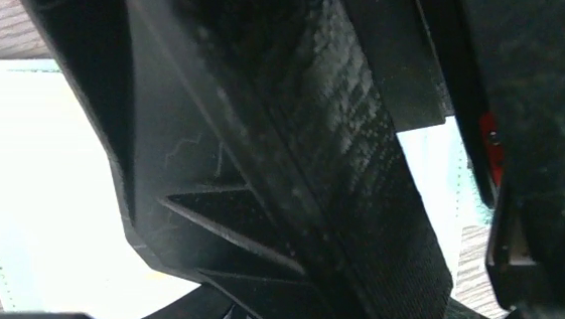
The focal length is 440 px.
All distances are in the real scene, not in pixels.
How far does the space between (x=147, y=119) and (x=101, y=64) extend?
11 mm

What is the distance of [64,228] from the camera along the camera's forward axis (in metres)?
0.15

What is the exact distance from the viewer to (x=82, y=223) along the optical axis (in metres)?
0.15

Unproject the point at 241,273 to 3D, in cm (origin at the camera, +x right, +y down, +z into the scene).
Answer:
(-0.8, 2.2, 8.4)

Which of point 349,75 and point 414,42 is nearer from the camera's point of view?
point 349,75

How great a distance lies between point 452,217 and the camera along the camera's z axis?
15.8cm

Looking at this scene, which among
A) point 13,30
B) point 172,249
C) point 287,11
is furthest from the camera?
point 13,30

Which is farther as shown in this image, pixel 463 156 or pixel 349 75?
pixel 463 156

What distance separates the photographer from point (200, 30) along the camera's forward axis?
0.04 metres

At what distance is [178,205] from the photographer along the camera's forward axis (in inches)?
3.12

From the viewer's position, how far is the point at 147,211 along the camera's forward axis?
89 mm

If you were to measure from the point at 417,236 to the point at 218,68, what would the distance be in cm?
3.8

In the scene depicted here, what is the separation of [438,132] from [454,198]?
2.6cm

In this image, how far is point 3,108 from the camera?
14.0cm

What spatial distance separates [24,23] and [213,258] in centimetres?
9.7

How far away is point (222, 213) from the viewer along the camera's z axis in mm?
71

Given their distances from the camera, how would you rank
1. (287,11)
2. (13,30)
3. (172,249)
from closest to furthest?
(287,11)
(172,249)
(13,30)

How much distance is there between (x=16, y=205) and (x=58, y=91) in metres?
0.04

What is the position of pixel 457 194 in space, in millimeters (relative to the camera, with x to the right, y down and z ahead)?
(65, 13, 156)

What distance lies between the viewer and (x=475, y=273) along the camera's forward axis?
0.538ft

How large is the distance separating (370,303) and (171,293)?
122 millimetres

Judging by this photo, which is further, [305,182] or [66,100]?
[66,100]

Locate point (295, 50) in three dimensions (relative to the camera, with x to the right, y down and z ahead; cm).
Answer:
(0.1, -1.0, 4.2)
